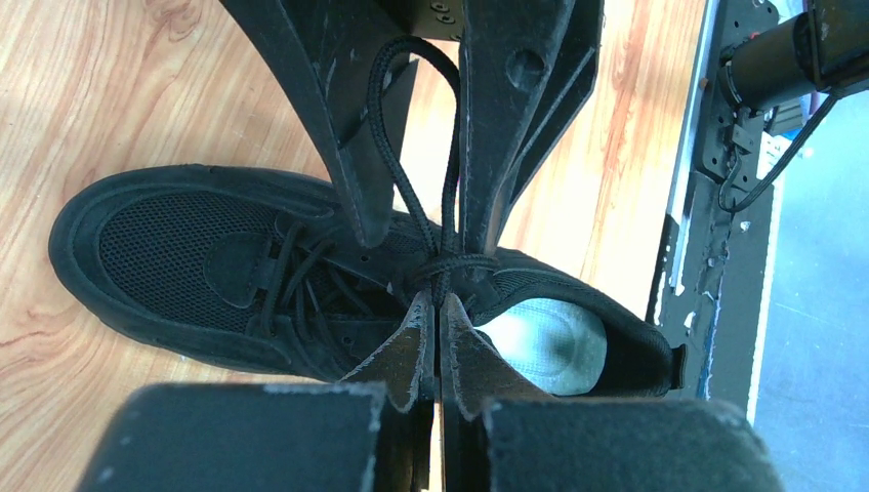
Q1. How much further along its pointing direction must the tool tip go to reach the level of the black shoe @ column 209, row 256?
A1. 0.9 inches

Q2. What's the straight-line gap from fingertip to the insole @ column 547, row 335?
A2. 4.8 inches

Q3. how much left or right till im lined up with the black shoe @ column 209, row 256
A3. Left 3.5 inches

